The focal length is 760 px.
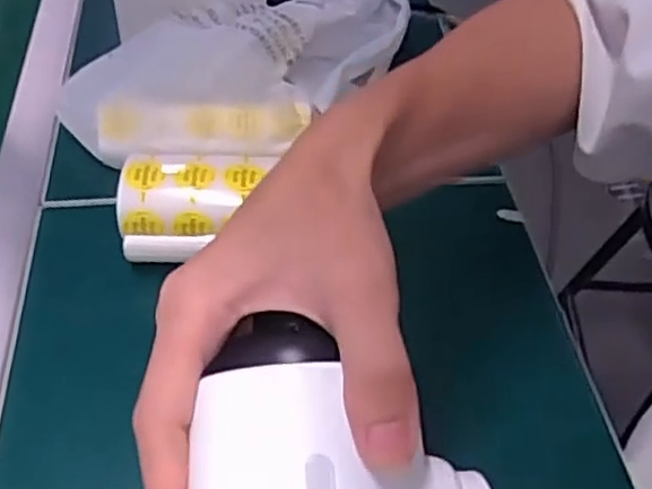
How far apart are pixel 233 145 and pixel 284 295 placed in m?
0.347

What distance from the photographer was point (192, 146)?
0.566 m

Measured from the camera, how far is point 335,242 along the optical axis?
0.804ft

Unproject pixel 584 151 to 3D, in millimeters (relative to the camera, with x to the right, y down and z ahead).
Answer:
(123, -46, 386)

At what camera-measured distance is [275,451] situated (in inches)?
8.85

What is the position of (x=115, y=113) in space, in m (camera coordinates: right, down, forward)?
(-0.154, -0.095, 0.536)

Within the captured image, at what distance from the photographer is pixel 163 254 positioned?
49.4 centimetres

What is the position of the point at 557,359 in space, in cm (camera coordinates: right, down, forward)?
(13.3, 6.7, 46.8)

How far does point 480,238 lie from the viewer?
1.785 ft

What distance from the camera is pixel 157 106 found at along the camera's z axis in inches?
21.32

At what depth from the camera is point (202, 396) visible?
23.9 cm

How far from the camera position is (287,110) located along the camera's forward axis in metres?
0.560

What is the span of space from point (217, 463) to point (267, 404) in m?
0.024

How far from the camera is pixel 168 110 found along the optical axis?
0.544 metres
